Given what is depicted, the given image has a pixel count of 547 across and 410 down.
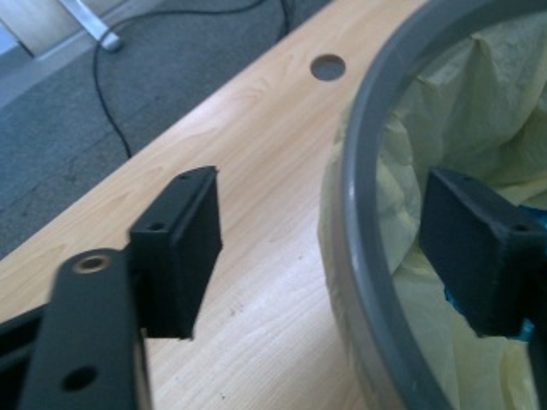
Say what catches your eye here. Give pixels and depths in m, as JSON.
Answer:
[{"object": "bag", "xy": [537, 110], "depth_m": 0.198}]

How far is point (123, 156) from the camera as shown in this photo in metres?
1.279

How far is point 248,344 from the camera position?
37.7 centimetres

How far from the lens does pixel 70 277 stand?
7.2 centimetres

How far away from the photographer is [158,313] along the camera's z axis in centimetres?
8.3

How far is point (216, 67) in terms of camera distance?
139.5cm

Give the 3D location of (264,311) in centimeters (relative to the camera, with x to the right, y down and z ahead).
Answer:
(-0.9, 11.1, 38.8)

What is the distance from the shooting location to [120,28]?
1543 millimetres

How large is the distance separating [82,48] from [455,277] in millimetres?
1752

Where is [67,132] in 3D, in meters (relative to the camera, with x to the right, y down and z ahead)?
(-0.720, -0.256, 1.355)

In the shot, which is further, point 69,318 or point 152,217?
point 152,217

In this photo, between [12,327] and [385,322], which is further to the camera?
[385,322]

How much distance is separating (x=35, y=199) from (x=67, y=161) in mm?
156

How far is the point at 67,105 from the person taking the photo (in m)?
1.406

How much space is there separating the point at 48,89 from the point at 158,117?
1.541ft

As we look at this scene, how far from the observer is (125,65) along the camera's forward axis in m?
1.452

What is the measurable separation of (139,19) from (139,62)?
0.775 feet

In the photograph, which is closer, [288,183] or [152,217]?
[152,217]
